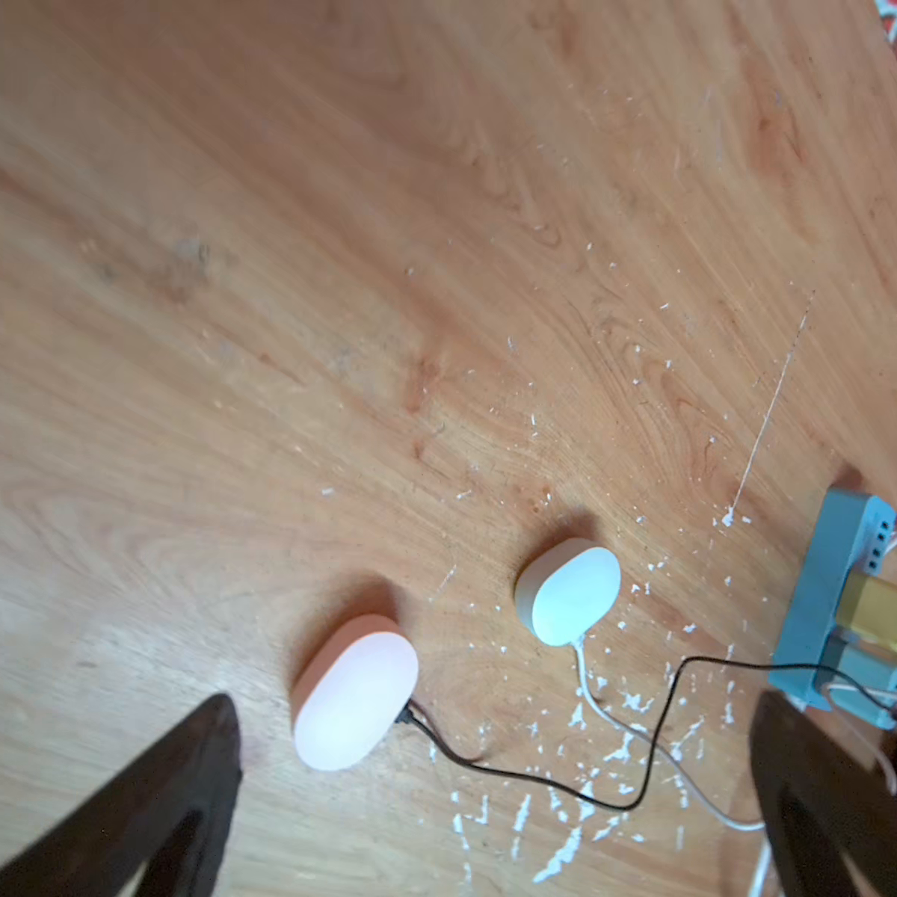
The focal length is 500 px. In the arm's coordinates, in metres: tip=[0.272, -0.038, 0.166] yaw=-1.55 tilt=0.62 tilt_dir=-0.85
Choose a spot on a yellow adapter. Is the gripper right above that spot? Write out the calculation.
Yellow adapter: pixel (883, 611)
Spot straight below the gripper: (330, 528)
Error right in the image ~ 0.363 m
Error up in the image ~ -0.090 m
Image right, in the arm's axes = (cos(yaw), sin(yaw)) = (cos(-1.55), sin(-1.55)) = (0.021, -1.000)
Image up, in the arm's axes = (-sin(yaw), cos(yaw)) = (1.000, 0.021)
Move = error right * image right + error up * image up = 0.363 * (0.021, -1.000) + (-0.090) * (1.000, 0.021) = (-0.082, -0.365) m
Target = tip + move = (0.272, -0.038) + (-0.082, -0.365) = (0.190, -0.403) m
Length of the move = sqrt((-0.082)**2 + (-0.365)**2) = 0.374 m
Lined up (within 0.02 m)? 0.374 >= 0.02, so no
